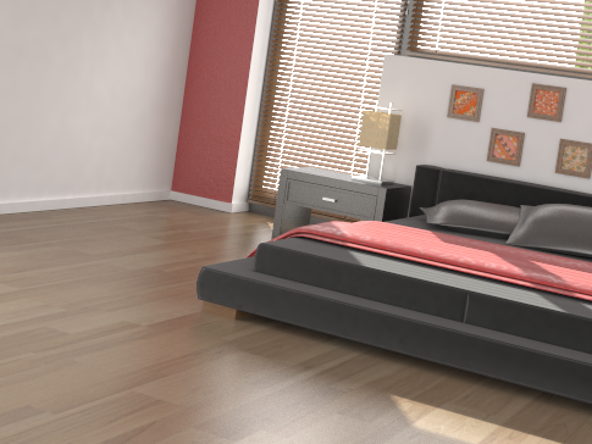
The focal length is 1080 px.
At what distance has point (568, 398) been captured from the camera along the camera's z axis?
4010mm

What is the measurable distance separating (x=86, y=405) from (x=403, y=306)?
1.48 meters

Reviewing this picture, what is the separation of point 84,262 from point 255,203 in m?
2.47

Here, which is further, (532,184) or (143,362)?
(532,184)

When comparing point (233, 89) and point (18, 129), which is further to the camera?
point (233, 89)

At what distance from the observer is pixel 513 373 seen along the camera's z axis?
154 inches

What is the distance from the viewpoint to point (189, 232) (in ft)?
20.9

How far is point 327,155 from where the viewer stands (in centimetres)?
721

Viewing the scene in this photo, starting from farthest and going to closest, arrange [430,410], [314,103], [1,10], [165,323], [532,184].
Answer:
1. [314,103]
2. [532,184]
3. [1,10]
4. [165,323]
5. [430,410]

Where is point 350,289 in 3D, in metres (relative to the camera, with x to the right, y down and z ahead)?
(0.22, 0.27, 4.35)

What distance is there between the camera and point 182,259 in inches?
218

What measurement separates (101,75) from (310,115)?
1444mm

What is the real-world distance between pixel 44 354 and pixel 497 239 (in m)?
2.75

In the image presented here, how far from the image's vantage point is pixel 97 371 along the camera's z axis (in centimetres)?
354

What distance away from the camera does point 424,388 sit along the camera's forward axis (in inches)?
152

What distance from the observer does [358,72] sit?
7.08 meters

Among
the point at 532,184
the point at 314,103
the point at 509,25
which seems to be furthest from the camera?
the point at 314,103

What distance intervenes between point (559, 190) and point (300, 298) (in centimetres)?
234

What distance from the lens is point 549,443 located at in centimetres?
347

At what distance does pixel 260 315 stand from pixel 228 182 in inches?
121

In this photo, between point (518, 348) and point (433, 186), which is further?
point (433, 186)

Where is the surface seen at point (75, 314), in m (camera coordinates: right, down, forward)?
(-0.85, 0.35, 4.20)

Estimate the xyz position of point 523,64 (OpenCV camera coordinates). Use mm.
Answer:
(1385, -964, 6552)
